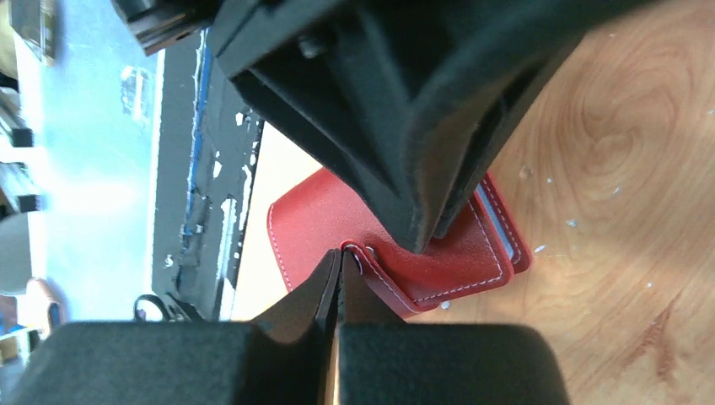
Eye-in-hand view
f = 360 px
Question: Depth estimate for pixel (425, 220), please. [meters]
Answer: About 0.087 m from the camera.

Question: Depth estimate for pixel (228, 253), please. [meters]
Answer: About 0.260 m from the camera.

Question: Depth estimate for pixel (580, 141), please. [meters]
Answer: About 0.117 m from the camera.

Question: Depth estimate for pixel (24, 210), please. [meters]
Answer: About 0.588 m from the camera.

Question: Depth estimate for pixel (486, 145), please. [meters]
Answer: About 0.078 m from the camera.

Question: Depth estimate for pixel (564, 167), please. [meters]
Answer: About 0.121 m from the camera.

